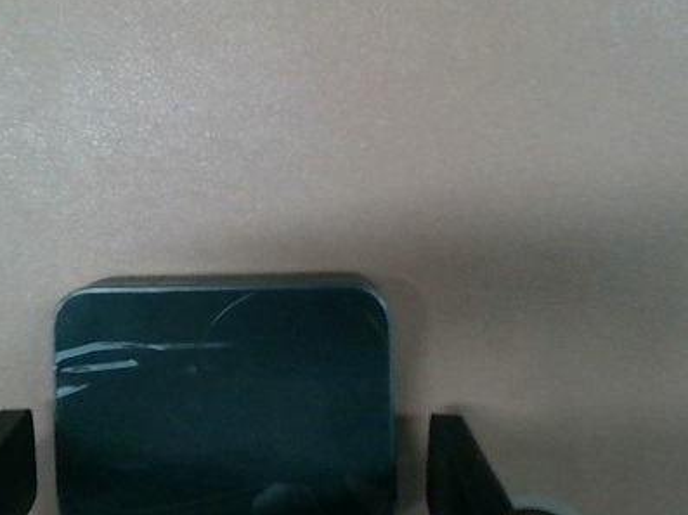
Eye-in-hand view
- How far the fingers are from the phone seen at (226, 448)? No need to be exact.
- Around 2 cm.
